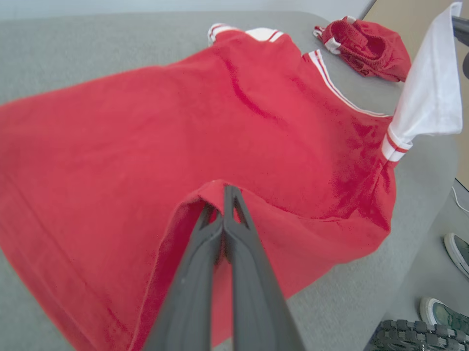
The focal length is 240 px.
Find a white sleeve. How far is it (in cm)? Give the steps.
Pixel: (429, 87)
Edges: (408, 74), (460, 94)
Apparent span = √((460 − 408)² + (94 − 74)²) = 56 px
True span ≈ 4.5 cm
Distance = focal length × true span ÷ apparent span = 240 × 4.5 ÷ 56 = 19.3 cm
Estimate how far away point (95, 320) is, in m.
0.128
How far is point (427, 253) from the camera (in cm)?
74.3
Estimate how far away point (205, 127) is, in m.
0.218
